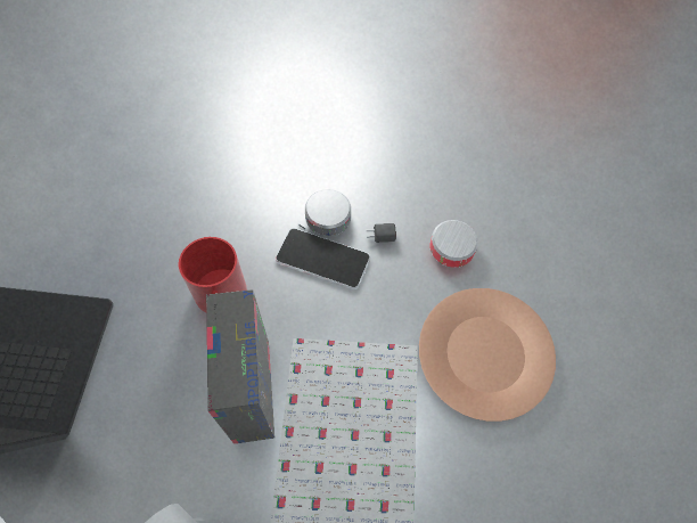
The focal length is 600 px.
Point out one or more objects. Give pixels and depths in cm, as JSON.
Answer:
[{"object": "plate", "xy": [486, 354], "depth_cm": 100.5}, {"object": "can", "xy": [453, 243], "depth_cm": 107.0}, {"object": "plug", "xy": [383, 233], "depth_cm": 109.1}]

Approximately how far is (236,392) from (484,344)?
1.465 feet

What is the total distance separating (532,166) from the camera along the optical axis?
3.923 ft

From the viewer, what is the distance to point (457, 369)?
0.99 metres

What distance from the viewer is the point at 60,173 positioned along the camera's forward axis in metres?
1.17

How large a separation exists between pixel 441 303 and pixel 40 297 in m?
0.67

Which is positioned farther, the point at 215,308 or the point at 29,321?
the point at 29,321

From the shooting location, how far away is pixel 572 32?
4.534ft

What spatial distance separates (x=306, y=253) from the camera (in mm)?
1087

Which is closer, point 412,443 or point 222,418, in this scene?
point 222,418

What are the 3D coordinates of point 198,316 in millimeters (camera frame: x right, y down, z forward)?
(-250, 92, 1039)

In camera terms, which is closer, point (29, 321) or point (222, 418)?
point (222, 418)

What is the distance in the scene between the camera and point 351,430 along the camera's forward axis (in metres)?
0.95

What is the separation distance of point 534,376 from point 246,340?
19.17 inches

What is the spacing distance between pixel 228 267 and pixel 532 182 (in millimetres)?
611

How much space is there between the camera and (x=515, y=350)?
39.73 inches

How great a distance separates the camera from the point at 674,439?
3.096 feet

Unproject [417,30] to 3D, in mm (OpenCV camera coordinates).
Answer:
(160, -534, 1371)
